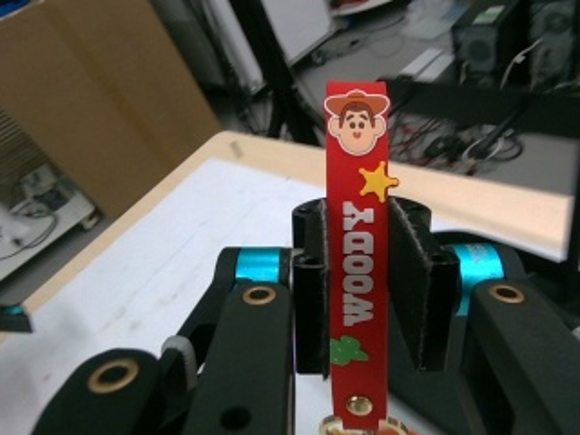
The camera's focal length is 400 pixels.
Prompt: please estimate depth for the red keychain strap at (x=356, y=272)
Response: Along the camera's viewing axis, the red keychain strap at (x=356, y=272) is 93 millimeters out.

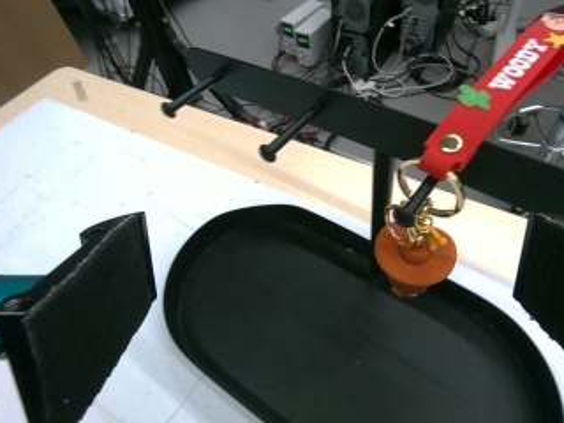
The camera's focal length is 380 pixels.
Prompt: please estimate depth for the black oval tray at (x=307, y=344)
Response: Along the camera's viewing axis, the black oval tray at (x=307, y=344) is 298 millimeters out.

